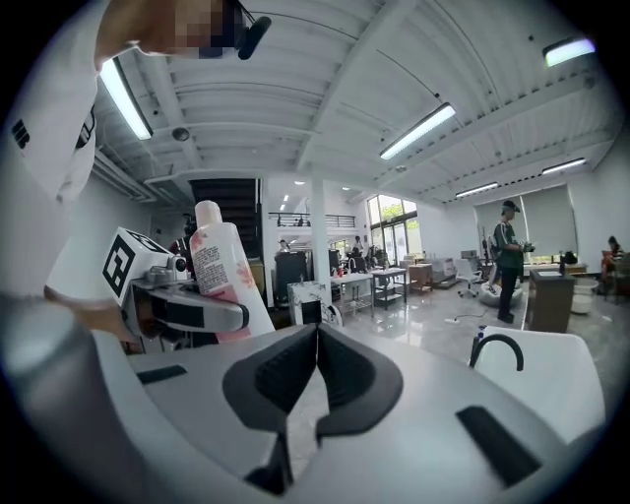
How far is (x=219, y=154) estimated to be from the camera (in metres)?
1.948

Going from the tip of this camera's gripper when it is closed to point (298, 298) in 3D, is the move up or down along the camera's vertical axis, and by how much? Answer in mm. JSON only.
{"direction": "down", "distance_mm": 591}

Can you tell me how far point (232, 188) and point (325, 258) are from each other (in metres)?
2.455

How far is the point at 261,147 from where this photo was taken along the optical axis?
2040mm

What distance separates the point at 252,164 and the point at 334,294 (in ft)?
9.822

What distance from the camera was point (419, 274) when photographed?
3640 mm

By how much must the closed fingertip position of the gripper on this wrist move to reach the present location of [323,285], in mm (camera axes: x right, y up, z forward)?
(56, -445, 2082)

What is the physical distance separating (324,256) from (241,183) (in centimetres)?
228.4

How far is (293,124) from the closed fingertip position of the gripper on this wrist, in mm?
2471

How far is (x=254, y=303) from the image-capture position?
0.144 metres

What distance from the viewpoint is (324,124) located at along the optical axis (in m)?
1.571

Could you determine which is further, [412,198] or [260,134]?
[412,198]

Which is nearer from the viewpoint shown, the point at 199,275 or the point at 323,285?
the point at 199,275

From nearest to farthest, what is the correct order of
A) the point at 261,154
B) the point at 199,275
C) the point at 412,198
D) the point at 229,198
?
the point at 199,275 < the point at 261,154 < the point at 229,198 < the point at 412,198

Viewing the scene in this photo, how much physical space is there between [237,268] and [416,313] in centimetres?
326.7

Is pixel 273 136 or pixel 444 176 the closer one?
pixel 273 136

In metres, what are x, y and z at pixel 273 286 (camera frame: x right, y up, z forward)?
(-0.911, -0.662, 2.759)

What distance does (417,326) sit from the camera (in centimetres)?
200.0

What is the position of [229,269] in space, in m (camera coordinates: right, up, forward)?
(-0.091, -0.017, 0.136)

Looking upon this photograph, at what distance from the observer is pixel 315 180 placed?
2777mm

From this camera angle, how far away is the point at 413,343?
1.611 meters

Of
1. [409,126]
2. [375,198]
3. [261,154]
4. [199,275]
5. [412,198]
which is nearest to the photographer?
[199,275]

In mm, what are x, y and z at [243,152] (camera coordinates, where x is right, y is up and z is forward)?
(-1301, 1718, 2065)

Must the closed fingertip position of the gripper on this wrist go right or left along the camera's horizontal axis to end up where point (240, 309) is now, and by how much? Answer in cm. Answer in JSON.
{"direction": "left", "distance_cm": 6.8}

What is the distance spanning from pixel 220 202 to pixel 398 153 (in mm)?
3808

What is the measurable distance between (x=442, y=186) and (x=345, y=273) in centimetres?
390.6

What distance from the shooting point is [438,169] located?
2.692 metres
